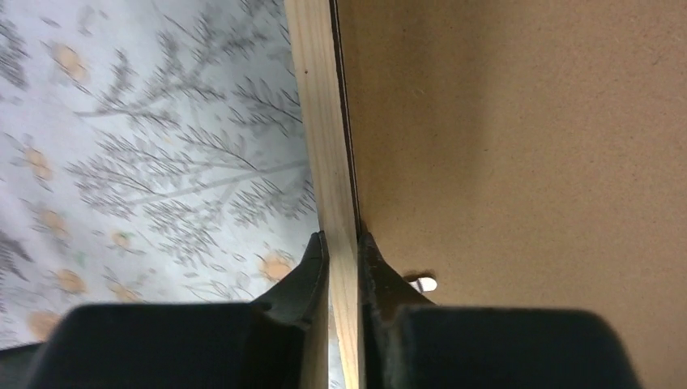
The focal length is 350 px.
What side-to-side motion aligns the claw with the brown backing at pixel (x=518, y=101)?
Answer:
right by 6.4 cm
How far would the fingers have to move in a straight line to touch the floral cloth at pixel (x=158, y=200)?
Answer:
9.9 cm
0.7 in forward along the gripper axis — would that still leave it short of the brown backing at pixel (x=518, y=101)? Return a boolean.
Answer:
true
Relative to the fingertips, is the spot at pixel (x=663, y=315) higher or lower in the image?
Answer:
lower
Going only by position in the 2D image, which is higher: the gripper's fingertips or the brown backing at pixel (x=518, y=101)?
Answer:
the brown backing at pixel (x=518, y=101)
